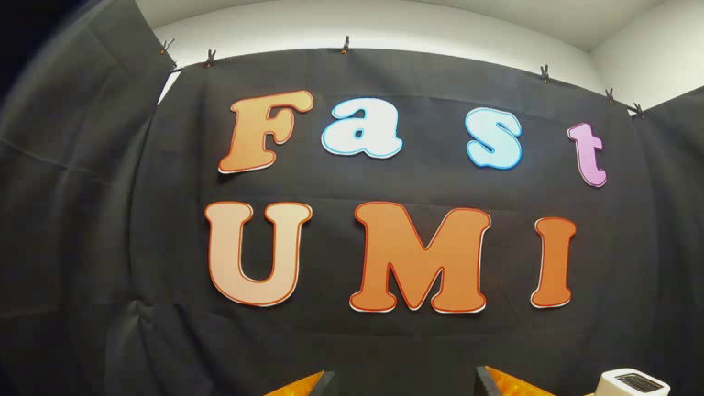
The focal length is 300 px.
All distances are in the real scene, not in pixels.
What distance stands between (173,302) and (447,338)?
79.6 cm

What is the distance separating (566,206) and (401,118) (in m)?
0.608

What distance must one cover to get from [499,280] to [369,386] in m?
0.481

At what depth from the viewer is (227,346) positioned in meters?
0.676

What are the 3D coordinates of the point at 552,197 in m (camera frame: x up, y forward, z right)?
(0.023, 0.753, 0.610)

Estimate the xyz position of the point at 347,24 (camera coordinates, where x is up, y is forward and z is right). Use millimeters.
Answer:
(1228, 1518, -80)

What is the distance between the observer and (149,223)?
714 millimetres

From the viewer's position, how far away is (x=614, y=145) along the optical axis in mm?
835

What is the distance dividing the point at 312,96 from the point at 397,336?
2.774 feet

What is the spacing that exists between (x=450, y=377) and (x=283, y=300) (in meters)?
0.509

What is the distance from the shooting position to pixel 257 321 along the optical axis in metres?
0.687

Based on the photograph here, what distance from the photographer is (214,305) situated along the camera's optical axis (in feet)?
2.319

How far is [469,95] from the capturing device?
902 millimetres

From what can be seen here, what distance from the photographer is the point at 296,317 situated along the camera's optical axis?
0.684 metres

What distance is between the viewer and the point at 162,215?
2.431ft

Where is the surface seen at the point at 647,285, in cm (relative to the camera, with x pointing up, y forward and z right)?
(-32.9, 63.5, 111.9)

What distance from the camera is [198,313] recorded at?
702mm

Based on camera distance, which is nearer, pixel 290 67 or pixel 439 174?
pixel 439 174

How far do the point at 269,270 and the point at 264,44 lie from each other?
1.395 m

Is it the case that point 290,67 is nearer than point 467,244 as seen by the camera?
No

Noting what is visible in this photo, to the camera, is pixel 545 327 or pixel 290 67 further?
pixel 290 67
